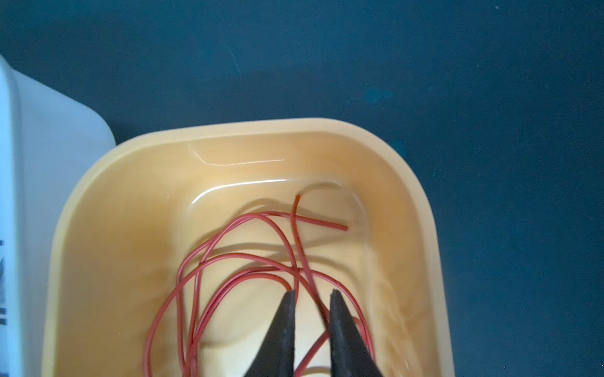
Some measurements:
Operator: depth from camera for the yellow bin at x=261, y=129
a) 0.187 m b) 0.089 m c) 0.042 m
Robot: b
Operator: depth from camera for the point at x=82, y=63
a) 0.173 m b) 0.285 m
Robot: a
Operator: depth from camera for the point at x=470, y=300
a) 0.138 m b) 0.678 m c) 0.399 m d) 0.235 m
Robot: a
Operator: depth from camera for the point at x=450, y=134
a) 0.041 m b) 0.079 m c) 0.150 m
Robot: c
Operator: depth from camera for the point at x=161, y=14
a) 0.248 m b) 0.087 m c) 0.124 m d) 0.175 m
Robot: d
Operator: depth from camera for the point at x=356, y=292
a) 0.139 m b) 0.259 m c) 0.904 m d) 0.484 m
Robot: a
